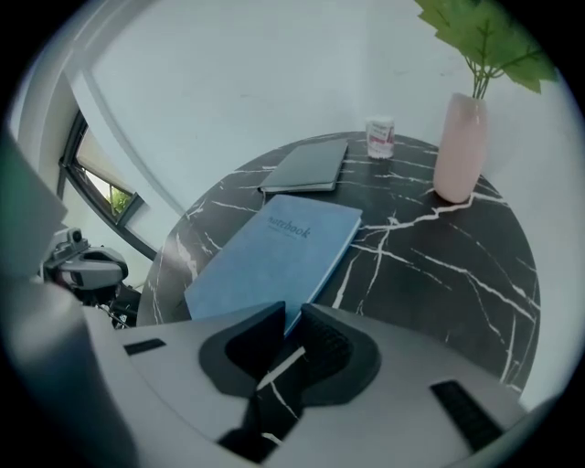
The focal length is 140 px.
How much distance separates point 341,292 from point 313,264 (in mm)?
35

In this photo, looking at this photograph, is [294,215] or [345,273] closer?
[345,273]

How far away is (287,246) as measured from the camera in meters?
0.15

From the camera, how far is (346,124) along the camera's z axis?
1.551 ft

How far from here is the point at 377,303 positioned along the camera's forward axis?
0.10 m

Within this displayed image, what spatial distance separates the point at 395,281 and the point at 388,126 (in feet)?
0.81

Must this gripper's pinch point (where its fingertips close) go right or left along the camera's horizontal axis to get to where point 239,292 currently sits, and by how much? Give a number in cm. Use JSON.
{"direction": "left", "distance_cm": 5.2}

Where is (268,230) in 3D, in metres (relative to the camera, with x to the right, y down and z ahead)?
(-0.034, -0.004, 0.175)

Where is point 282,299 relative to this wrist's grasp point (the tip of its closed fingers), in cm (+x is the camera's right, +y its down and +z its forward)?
(-0.4, 1.0, 1.7)

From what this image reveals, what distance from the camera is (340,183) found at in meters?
0.21

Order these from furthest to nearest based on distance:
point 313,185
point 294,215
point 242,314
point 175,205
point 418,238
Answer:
1. point 175,205
2. point 313,185
3. point 294,215
4. point 418,238
5. point 242,314

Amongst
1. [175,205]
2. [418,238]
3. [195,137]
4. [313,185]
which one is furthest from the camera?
[175,205]

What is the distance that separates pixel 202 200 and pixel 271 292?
448 mm

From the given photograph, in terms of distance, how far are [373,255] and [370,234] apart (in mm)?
26

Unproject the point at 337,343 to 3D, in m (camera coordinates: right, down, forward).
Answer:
(0.024, 0.062, 0.064)

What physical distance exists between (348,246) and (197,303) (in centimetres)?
18.7

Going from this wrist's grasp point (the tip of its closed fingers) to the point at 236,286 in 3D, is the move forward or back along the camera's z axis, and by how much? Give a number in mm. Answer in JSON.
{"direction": "forward", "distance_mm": 31}

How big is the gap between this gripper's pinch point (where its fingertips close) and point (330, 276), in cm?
4.5

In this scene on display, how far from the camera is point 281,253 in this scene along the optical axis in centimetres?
14.5

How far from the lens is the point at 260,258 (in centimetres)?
15.3

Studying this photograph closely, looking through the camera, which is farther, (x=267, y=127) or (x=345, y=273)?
(x=267, y=127)

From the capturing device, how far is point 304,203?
18.5 cm

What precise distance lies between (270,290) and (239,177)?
406 mm

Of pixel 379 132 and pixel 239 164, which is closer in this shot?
pixel 379 132

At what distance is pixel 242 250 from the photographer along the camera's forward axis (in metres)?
0.17

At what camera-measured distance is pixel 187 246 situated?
0.836 ft

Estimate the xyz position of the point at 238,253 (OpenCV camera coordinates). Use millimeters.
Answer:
(-71, 25, 165)
